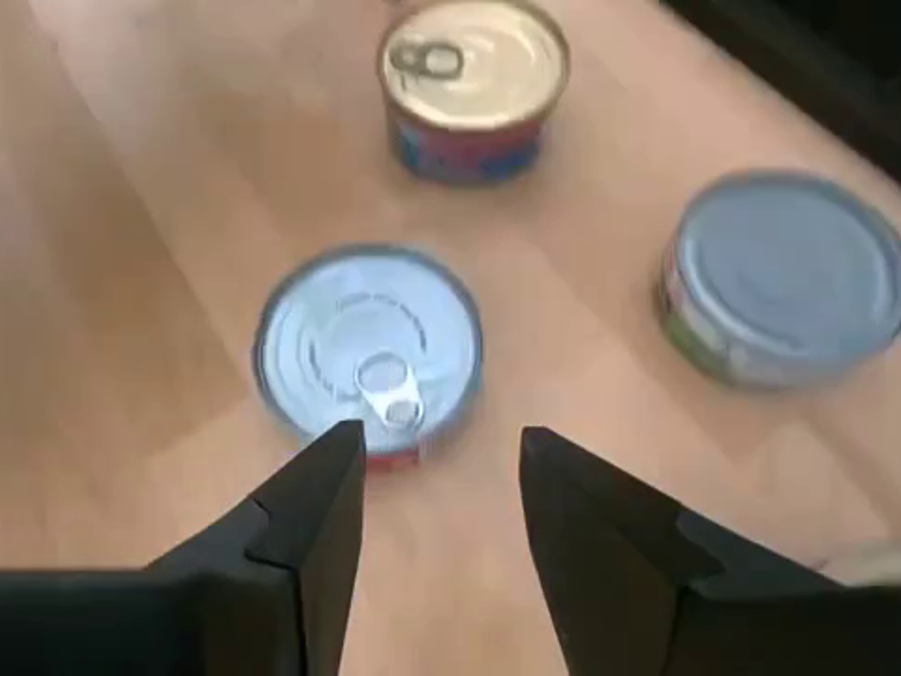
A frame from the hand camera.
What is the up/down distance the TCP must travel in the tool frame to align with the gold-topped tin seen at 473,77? up: 7.0 cm
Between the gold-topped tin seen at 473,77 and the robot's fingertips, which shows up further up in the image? the gold-topped tin seen at 473,77
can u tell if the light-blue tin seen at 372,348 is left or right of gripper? left
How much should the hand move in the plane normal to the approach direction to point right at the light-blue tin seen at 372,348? left: 1.8 cm, down: 2.5 cm
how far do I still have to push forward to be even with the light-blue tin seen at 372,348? 11.2 cm
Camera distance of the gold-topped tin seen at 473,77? 26.2 cm
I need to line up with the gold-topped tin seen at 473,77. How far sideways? right: 2.5 cm
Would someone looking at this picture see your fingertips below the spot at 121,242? yes
